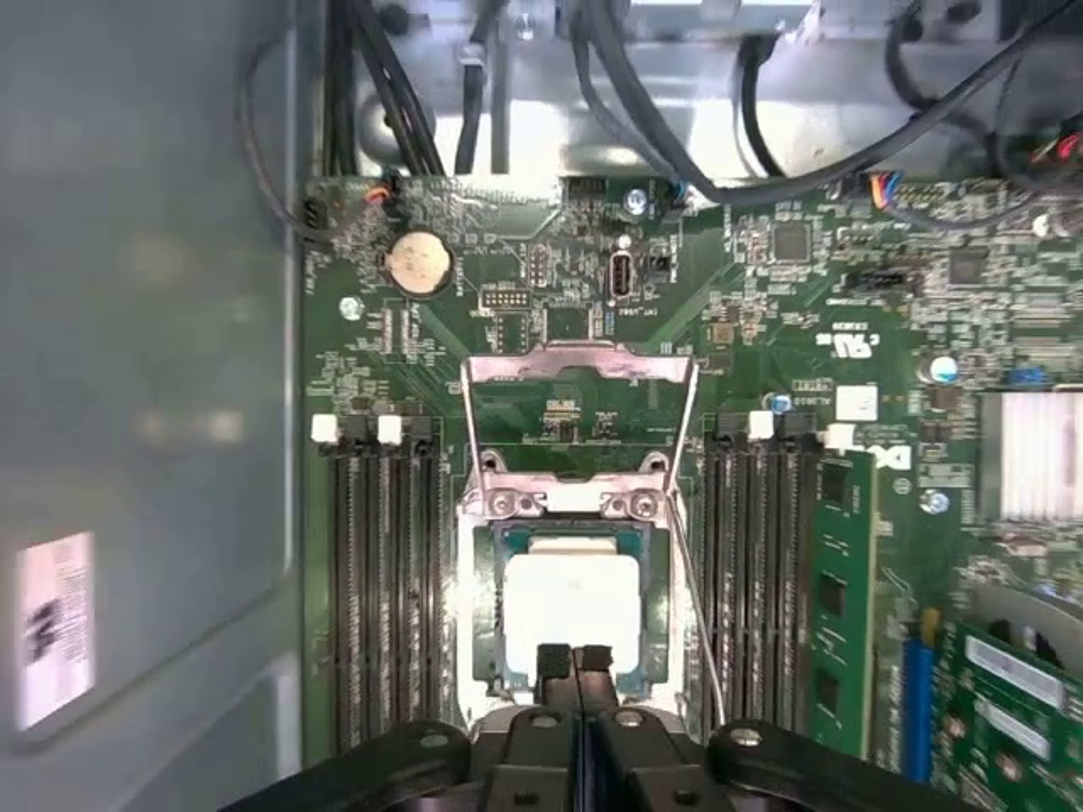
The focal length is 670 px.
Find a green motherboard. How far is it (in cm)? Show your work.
Pixel: (843, 339)
Edges: (306, 466), (989, 478)
Size in the image = √((989 − 306)² + (478 − 466)²) = 683 px
Actual size ≈ 22.6 cm
Depth = focal length × actual size / size in the image = 670 × 22.6 / 683 = 22.2 cm
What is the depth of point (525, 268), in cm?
22.4
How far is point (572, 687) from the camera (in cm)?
13.5
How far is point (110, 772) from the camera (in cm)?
13.2
